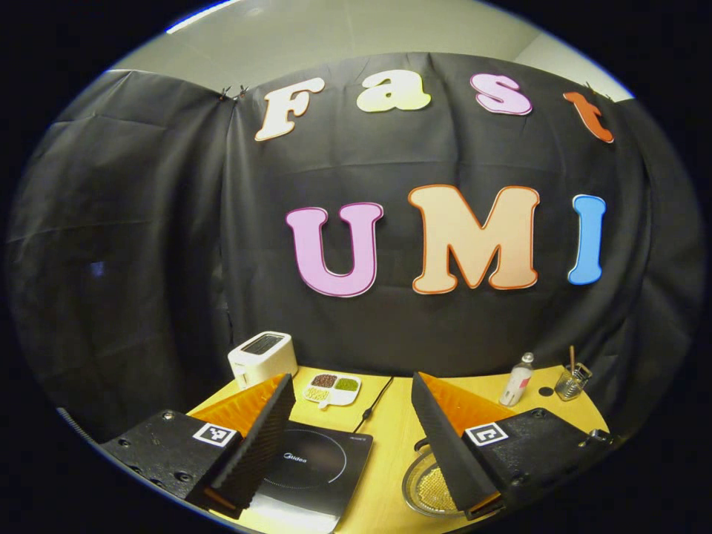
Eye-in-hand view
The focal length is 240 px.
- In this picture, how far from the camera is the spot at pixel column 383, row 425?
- 45.5 cm
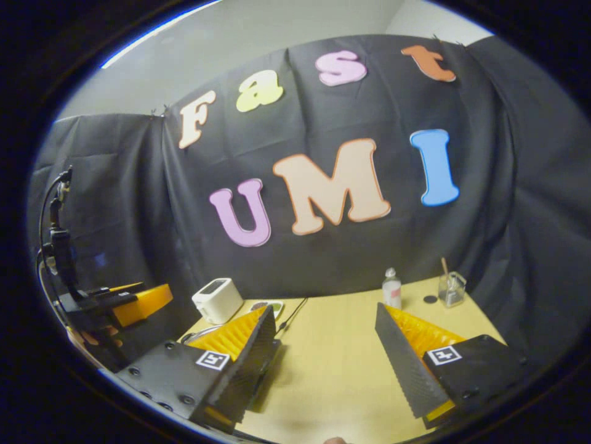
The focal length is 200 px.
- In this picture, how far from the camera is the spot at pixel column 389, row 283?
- 53.7 cm
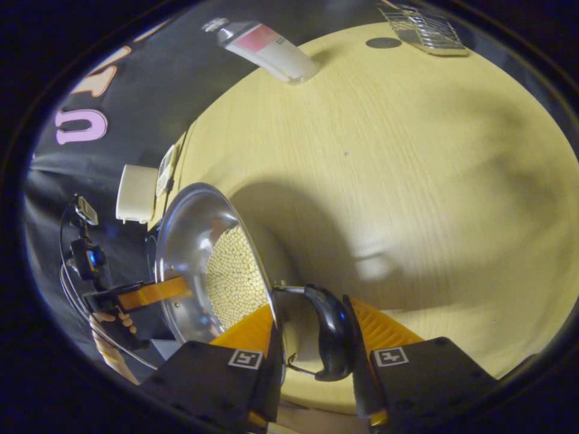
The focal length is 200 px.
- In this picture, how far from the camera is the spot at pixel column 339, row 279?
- 16.0 cm
